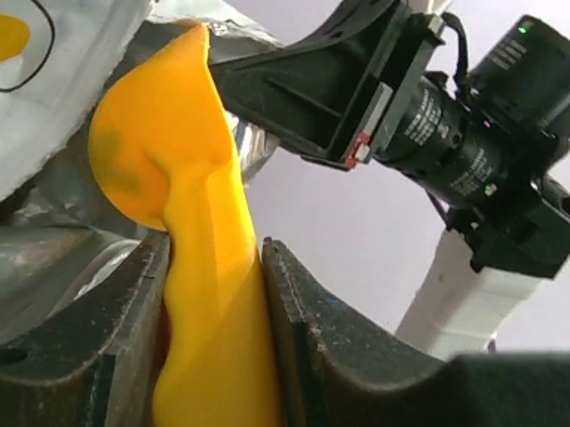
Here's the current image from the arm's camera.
| camera depth of the yellow handle at pixel 213,369 | 11.1 centimeters |
| the point at 336,131 camera distance | 32.2 centimeters |
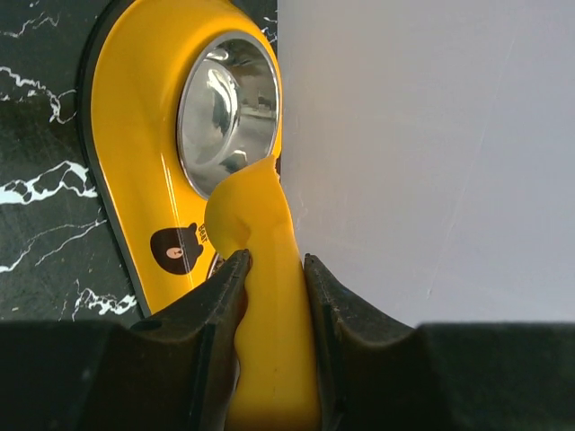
| camera depth of the white side wall at pixel 422,153 | 38.4 centimeters |
| the handle at pixel 268,314 camera distance | 10.7 centimeters |
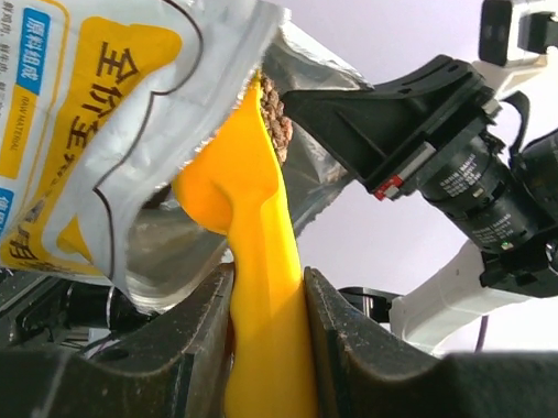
| camera depth of the point at 116,252 | 17.9 centimeters |
| the yellow handle at pixel 266,329 camera distance | 11.6 centimeters |
